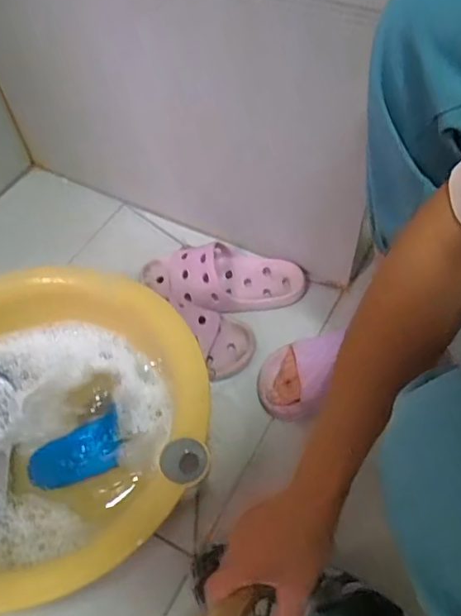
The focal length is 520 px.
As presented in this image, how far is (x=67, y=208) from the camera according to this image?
854mm

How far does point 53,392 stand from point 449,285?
457mm

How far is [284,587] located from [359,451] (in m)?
0.124

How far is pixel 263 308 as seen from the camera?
29.32 inches

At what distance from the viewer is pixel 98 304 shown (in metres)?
0.640

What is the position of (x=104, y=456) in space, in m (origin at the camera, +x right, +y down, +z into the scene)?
(-0.139, 0.165, 0.571)

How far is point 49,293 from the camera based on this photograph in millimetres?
637

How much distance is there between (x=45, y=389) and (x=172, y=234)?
33.4 centimetres

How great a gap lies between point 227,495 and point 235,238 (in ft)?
1.290

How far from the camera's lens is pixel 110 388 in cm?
62.0

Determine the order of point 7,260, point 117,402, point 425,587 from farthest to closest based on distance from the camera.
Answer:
point 7,260 > point 117,402 > point 425,587

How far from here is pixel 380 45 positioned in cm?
37.9

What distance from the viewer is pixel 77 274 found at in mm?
637

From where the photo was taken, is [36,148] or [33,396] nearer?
[33,396]

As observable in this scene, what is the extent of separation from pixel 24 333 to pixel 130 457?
21.4cm

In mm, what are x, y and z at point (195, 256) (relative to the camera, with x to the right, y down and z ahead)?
(-49, -72, 747)

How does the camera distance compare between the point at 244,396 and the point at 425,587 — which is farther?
the point at 244,396

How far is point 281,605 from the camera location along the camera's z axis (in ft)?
1.294

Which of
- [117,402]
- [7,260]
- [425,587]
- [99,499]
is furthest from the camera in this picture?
[7,260]

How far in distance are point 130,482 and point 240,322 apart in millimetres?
268

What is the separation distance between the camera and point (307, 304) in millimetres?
749

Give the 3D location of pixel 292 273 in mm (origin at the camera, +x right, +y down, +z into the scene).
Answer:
(93, -50, 773)

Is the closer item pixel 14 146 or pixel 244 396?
pixel 244 396
